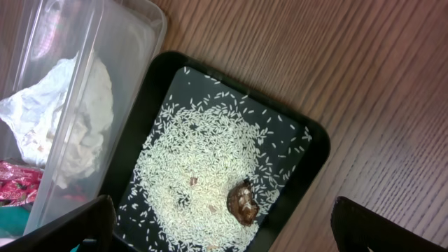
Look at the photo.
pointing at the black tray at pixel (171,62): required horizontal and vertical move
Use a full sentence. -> Along its own axes, the gripper should go toward the black tray by 2.1 in left and 1.2 in up.
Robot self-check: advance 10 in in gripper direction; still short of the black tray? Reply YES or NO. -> NO.
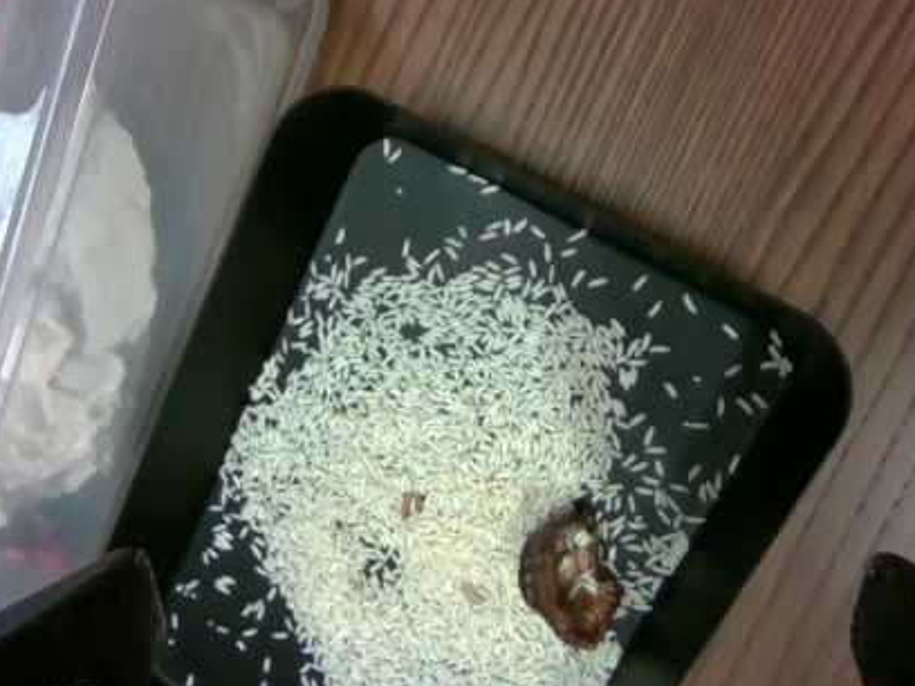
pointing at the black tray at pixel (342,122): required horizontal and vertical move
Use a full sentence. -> Along its own axes, the gripper should go toward the black tray by 2.1 in left and 1.3 in up.
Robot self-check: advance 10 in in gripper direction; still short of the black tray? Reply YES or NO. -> NO.
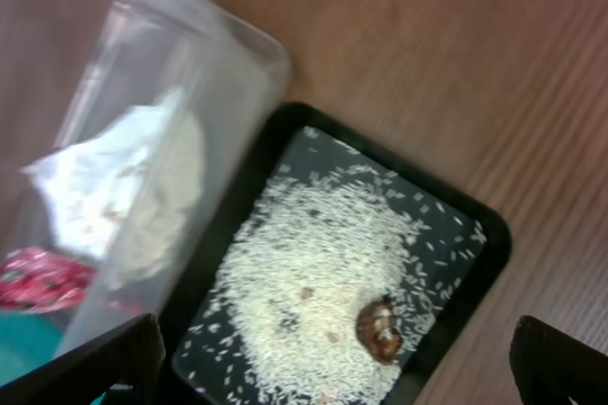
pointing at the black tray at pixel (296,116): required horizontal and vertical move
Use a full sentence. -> Along its own axes, the gripper should go toward the black tray by 1.2 in left and 0.6 in up.
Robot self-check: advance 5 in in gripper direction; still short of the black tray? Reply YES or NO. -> YES.
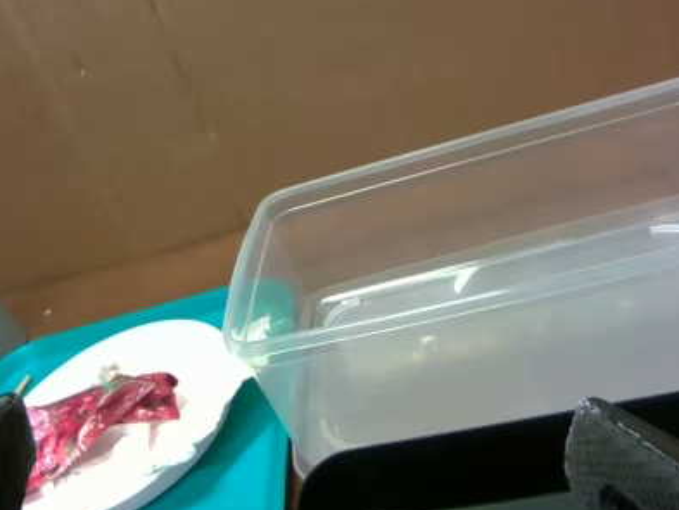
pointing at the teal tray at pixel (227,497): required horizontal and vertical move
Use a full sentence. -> Along its own axes, the gripper should go toward the teal tray by 1.6 in left and 8.2 in down.
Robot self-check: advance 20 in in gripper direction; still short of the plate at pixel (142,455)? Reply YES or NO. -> NO.
